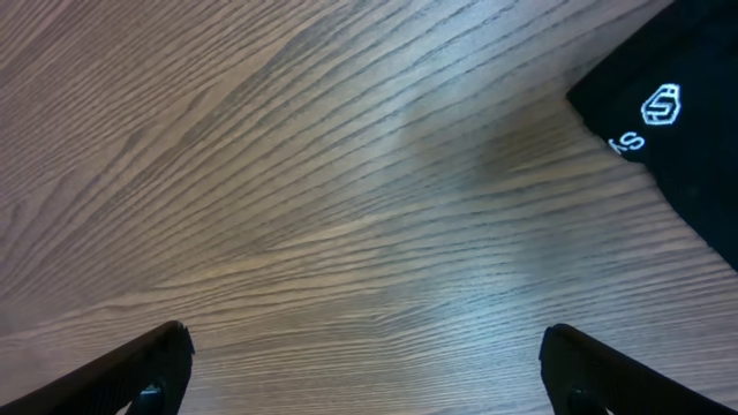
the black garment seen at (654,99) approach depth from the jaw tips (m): 0.099
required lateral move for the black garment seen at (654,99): right
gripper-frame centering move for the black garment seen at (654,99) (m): 0.128 right, then 0.046 up
